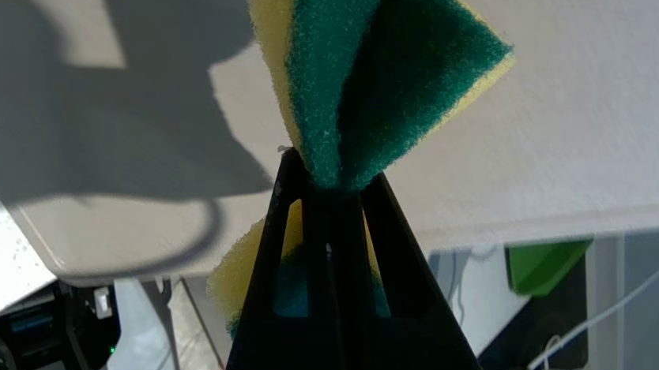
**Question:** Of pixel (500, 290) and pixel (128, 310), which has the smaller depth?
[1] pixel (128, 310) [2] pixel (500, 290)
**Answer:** [2]

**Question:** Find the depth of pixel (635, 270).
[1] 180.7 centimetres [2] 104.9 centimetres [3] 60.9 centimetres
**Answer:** [2]

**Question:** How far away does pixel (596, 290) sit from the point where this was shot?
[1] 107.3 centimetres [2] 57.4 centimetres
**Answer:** [1]

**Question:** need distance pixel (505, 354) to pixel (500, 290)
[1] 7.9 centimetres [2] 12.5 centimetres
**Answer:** [2]

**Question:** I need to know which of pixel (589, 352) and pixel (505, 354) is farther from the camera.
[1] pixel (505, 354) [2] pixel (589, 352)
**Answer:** [2]

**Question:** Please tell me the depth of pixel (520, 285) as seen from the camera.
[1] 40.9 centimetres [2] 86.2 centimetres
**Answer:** [2]

